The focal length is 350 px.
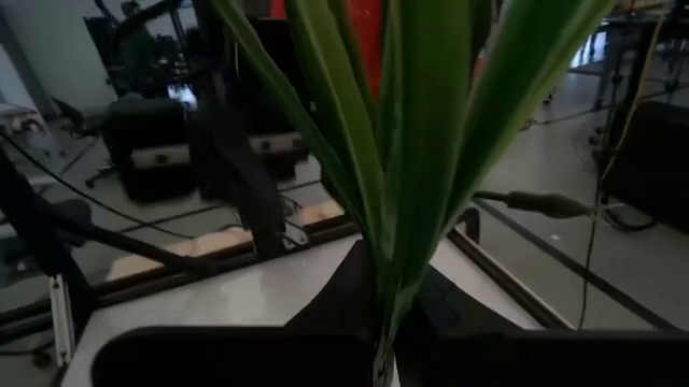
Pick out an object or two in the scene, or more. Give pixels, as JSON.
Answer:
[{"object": "long green leaves", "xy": [419, 161]}]

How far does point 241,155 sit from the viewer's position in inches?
7.58

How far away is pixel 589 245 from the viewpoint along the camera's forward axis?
74.04 inches

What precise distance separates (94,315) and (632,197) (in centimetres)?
256.4

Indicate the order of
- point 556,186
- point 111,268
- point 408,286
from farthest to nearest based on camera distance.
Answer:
point 556,186 → point 111,268 → point 408,286

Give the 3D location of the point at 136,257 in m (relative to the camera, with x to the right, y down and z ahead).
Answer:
(-0.481, 0.142, 0.790)

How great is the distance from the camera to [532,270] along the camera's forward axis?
177.6 centimetres

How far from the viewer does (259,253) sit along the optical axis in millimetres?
746

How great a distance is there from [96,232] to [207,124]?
56.4cm

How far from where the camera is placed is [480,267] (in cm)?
64.9

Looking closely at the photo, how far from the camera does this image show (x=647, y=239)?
1.86m

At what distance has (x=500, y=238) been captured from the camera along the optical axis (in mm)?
2043

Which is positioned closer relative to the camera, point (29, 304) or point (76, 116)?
point (29, 304)

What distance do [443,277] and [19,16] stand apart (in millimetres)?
5890

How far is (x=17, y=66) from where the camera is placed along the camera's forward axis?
4118 millimetres

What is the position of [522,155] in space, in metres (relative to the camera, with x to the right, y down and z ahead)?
(1.481, -0.336, 2.937)

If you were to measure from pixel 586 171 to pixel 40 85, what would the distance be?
5.95 m

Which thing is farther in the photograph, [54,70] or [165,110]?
[54,70]
